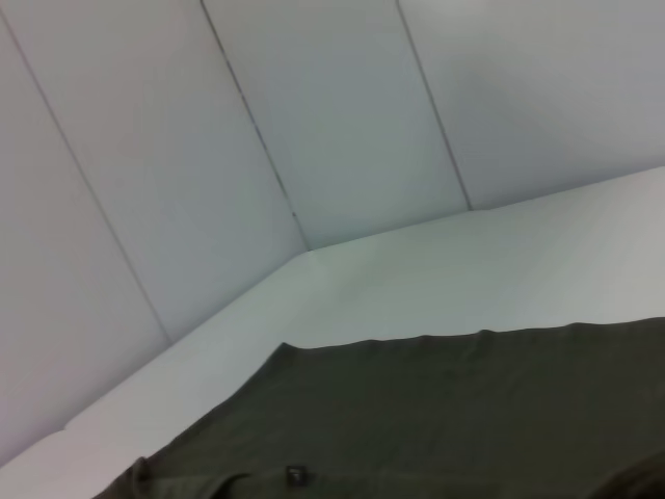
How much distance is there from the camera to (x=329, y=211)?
1.226 meters

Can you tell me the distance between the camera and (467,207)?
1042 millimetres

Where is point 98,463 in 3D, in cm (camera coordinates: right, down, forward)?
(-26.1, 22.9, 69.0)

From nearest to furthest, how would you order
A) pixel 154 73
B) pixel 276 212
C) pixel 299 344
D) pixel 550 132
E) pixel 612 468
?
pixel 612 468
pixel 299 344
pixel 550 132
pixel 154 73
pixel 276 212

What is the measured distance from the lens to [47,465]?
2.452ft

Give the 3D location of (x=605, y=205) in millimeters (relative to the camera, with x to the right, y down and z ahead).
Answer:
(338, -60, 804)

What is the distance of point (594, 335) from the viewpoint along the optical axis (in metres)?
0.512

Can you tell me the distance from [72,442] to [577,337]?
0.612 metres

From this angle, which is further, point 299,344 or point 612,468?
point 299,344

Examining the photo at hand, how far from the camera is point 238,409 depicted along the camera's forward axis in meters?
0.666

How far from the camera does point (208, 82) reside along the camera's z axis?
1177 mm

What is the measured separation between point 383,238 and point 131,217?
426mm

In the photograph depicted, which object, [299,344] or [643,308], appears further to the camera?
[299,344]

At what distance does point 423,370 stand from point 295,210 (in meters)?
0.749

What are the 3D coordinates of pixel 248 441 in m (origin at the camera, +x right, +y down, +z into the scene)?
(-0.083, 0.174, 0.584)

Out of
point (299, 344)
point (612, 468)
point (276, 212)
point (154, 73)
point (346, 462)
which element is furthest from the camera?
point (276, 212)

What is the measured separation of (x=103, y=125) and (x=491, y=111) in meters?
0.604

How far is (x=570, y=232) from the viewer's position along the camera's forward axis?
0.764m

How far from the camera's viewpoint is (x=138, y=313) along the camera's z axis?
100.4cm

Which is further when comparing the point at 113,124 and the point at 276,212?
the point at 276,212

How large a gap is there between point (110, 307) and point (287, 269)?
0.349 metres

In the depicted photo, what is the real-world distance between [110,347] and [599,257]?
0.699 metres

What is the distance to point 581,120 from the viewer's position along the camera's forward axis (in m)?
0.884
